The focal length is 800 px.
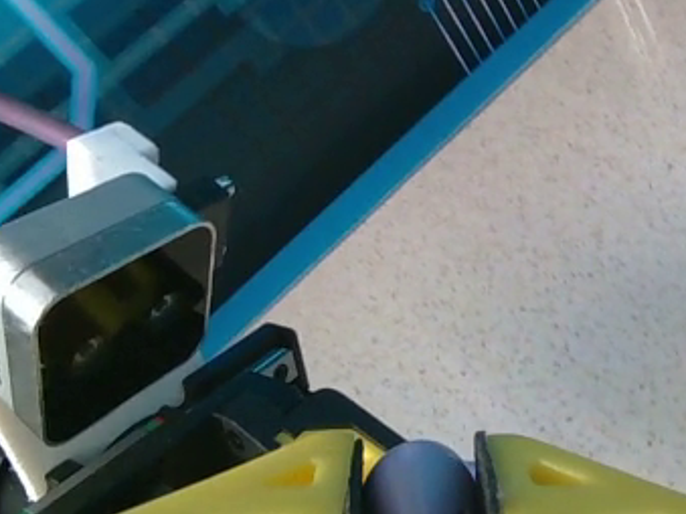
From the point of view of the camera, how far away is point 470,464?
0.09 m

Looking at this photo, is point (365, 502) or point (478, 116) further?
point (478, 116)

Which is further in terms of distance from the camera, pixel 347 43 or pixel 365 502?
pixel 347 43

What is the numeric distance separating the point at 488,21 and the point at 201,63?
312 mm

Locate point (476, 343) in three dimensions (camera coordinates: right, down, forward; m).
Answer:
(0.098, 0.062, 0.582)

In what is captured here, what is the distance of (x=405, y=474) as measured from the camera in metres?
0.09

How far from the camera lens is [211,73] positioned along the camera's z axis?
708 millimetres

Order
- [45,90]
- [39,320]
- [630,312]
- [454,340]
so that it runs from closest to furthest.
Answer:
[39,320], [630,312], [454,340], [45,90]

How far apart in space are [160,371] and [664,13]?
0.67 metres

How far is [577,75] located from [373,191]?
22.7 cm

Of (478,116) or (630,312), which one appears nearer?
(630,312)

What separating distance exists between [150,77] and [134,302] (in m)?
0.57

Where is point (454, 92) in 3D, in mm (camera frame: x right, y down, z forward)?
(118, -175, 823)

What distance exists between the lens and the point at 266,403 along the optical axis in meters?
0.20

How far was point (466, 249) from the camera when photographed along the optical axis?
0.65 meters

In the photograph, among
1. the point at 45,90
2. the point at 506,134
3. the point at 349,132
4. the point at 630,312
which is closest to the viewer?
the point at 630,312

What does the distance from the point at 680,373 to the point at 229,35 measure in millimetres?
466

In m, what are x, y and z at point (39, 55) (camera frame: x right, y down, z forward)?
(-0.242, -0.162, 0.641)

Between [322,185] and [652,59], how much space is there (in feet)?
1.11

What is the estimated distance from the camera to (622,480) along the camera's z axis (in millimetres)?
76

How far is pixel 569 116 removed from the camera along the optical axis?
684 mm

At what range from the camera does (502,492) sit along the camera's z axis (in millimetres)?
75

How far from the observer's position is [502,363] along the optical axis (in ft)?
1.83
